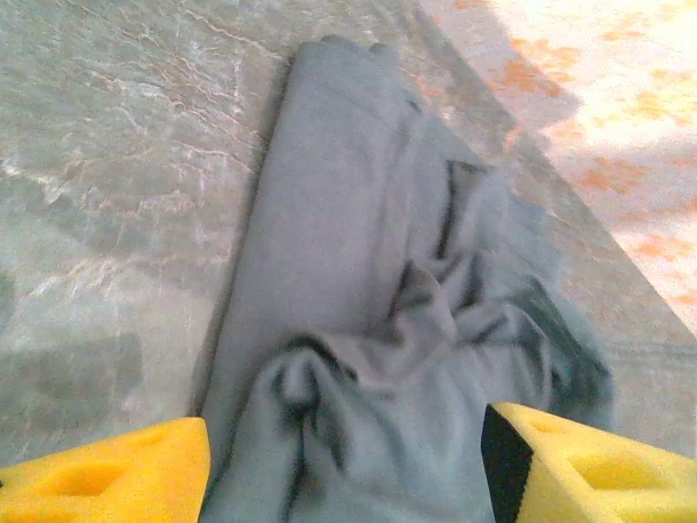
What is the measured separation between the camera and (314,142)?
0.742 ft

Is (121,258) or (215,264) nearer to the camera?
(121,258)

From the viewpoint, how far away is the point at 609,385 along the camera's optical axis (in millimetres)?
281

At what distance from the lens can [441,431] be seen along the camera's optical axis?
194mm

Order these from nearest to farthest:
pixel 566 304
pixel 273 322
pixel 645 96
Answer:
pixel 273 322, pixel 566 304, pixel 645 96

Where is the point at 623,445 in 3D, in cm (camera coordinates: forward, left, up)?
(7.1, -4.3, -2.9)

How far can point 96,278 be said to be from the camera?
6.21 inches

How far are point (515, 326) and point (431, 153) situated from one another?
0.119m

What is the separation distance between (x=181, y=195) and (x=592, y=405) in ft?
0.881

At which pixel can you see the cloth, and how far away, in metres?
(355,283), 0.238 metres

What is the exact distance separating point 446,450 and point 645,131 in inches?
11.61

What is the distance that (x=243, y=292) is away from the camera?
19.4 centimetres

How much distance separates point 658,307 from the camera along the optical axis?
0.563 meters

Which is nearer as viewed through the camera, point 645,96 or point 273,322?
point 273,322

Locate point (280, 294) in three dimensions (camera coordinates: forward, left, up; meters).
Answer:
(0.206, 0.031, -0.015)

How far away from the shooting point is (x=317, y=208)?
0.225 metres

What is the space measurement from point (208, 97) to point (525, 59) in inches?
8.98

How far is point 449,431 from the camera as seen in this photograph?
0.197 m
